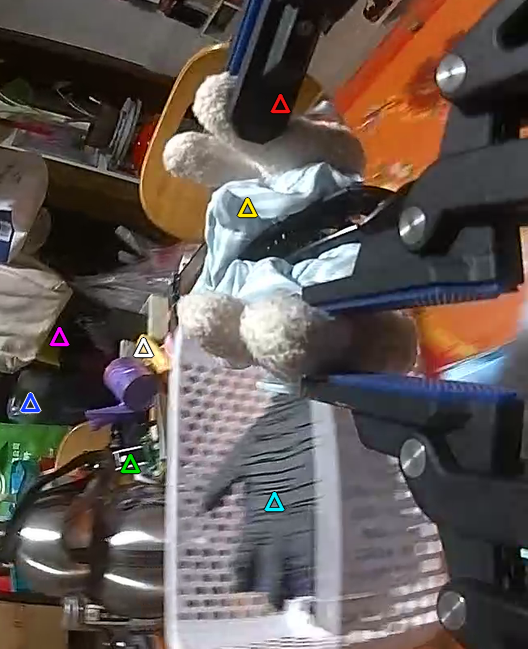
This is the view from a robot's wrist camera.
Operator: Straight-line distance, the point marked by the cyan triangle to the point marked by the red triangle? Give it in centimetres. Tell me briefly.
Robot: It comes to 27.0 cm.
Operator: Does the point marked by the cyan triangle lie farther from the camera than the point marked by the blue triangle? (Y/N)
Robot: N
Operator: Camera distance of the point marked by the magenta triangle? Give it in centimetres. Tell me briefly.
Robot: About 119.1 cm from the camera.
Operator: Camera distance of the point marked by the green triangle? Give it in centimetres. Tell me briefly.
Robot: Close to 68.5 cm.
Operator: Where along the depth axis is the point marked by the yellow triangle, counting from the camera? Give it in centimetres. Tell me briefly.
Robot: That's 15.1 cm.
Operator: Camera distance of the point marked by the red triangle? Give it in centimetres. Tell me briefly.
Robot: The point marked by the red triangle sits about 14.0 cm away.
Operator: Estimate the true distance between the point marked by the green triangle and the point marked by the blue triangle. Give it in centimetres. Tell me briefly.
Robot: Approximately 65.7 cm.
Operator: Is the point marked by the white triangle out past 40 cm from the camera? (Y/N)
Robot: Y
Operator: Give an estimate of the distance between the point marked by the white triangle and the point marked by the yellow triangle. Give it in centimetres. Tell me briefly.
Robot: Close to 68.9 cm.
